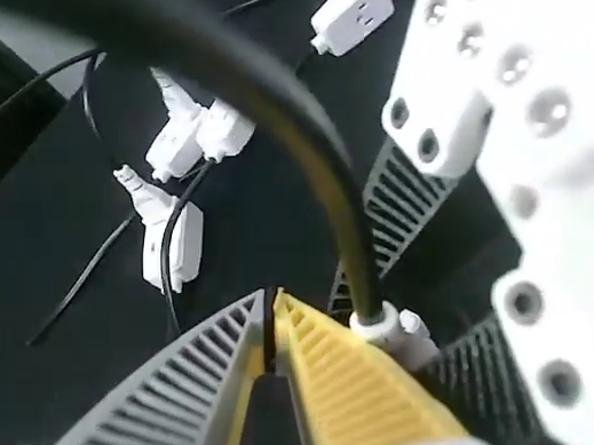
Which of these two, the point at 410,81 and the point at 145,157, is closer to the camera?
the point at 410,81

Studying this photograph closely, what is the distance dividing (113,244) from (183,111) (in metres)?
0.101

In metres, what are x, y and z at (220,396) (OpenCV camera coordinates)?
(-0.013, 0.030, 0.089)

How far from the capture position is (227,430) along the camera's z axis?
0.296ft

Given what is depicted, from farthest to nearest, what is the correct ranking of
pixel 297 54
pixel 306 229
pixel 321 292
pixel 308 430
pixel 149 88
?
pixel 149 88 > pixel 297 54 > pixel 306 229 > pixel 321 292 > pixel 308 430

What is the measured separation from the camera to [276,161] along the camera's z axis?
32.3 centimetres

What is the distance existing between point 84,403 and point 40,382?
42mm

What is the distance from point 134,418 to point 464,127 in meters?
0.071

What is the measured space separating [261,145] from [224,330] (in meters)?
0.237

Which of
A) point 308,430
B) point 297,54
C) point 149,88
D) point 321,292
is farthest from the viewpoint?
point 149,88

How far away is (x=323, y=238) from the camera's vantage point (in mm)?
278

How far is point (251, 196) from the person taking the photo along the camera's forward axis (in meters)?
0.318

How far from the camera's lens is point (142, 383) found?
9.2 centimetres

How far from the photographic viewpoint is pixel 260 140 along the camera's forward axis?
0.340 metres

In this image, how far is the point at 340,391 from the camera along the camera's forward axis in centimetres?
9.0

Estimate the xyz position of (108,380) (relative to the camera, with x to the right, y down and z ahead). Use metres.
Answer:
(-0.106, 0.088, 0.293)

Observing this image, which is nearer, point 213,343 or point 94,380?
point 213,343

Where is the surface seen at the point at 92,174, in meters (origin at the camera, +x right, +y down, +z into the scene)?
(-0.159, -0.037, 0.404)

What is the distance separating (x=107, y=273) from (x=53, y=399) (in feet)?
0.261

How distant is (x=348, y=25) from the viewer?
32.1 centimetres

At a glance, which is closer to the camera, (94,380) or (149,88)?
(94,380)

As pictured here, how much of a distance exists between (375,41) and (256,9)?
0.424 ft

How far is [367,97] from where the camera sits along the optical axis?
0.316 metres
